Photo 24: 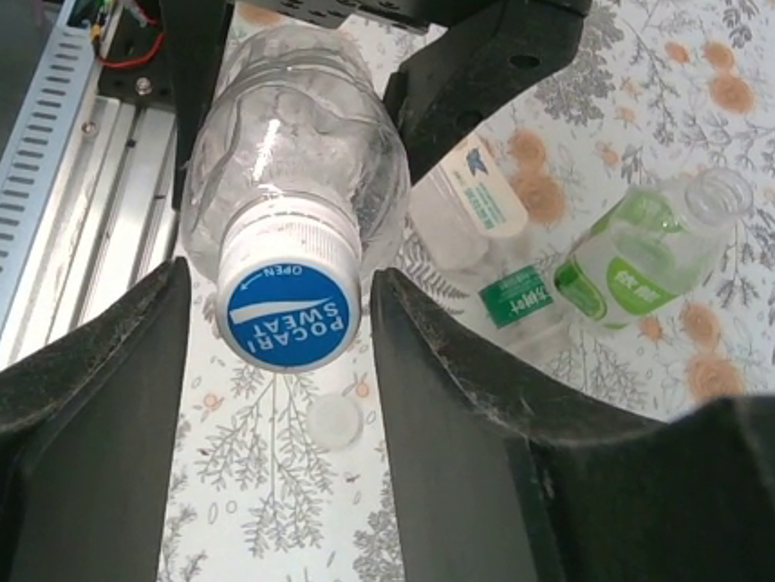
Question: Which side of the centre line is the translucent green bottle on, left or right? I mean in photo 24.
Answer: right

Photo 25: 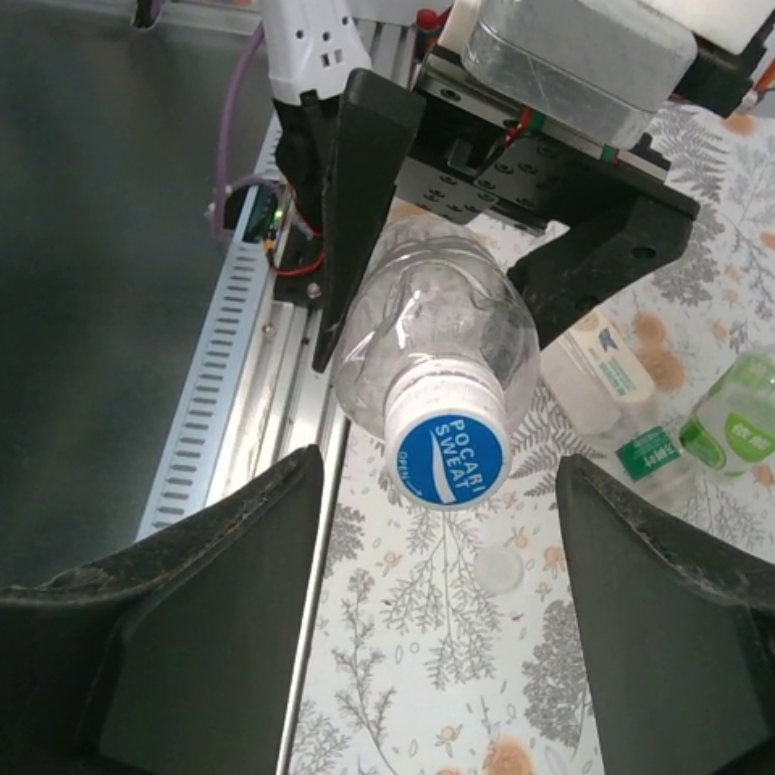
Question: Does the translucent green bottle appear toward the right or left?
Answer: right

